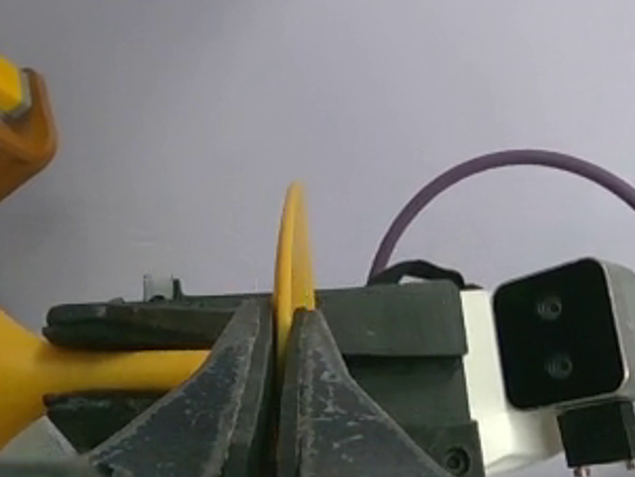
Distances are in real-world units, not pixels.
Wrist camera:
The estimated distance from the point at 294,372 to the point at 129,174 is 35.2 in.
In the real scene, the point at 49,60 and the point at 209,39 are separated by 8.0 in, point to point.
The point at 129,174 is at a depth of 38.1 in.
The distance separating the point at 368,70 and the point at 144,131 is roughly 10.6 in.
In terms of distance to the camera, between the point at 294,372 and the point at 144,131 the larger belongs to the point at 144,131.
